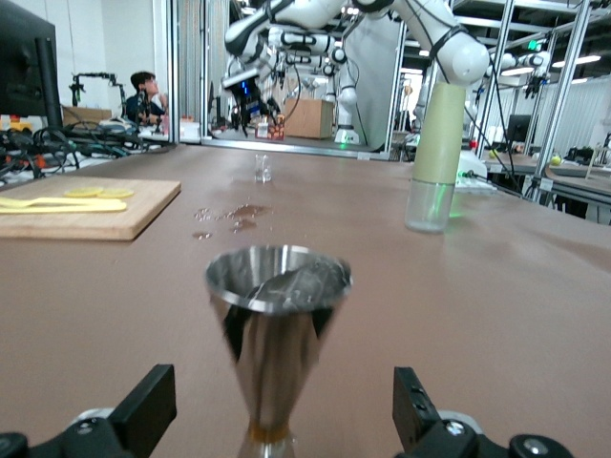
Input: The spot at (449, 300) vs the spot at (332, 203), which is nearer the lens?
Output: the spot at (449, 300)
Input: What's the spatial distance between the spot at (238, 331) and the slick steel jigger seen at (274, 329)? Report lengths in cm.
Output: about 1.4cm
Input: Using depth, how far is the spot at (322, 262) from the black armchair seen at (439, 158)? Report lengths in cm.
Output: can't see any black armchair
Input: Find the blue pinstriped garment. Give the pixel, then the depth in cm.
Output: not in frame
